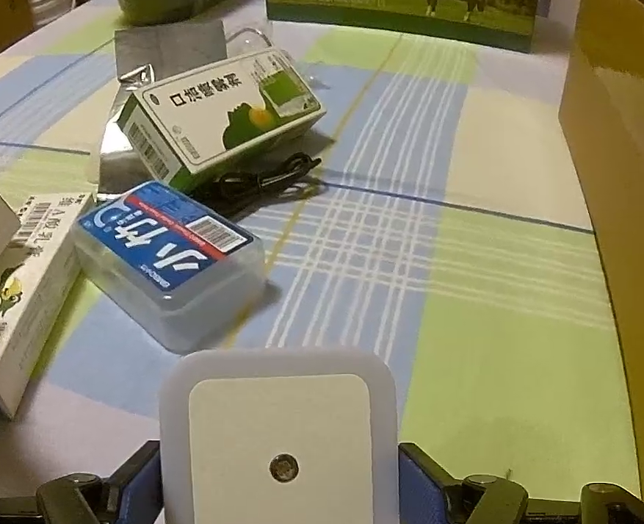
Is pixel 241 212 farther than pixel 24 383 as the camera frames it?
Yes

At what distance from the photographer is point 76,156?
1.052 ft

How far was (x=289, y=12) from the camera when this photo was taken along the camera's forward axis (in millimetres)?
515

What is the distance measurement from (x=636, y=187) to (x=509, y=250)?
2.66 inches

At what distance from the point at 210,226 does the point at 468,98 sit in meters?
0.248

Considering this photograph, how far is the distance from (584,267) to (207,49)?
0.259 meters

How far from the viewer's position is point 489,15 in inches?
18.34

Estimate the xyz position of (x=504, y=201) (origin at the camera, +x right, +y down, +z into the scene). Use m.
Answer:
(0.096, -0.033, 0.280)

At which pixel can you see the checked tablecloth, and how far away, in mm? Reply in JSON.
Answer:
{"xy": [467, 328], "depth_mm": 210}

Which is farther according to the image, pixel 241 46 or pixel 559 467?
pixel 241 46

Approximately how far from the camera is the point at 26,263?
0.204 m

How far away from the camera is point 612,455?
16.6 centimetres

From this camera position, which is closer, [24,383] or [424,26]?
[24,383]

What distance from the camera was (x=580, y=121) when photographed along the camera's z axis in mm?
308

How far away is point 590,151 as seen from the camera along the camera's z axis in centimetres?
28.3

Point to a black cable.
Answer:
(269,178)

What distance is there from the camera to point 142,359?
0.194 meters

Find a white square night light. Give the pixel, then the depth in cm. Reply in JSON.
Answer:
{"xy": [280, 468], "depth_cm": 10.8}

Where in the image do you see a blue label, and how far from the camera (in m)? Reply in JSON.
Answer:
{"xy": [173, 262], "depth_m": 0.198}

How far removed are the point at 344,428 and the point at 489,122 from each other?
0.294 m

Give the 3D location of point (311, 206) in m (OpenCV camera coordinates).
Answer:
(-0.005, -0.027, 0.270)
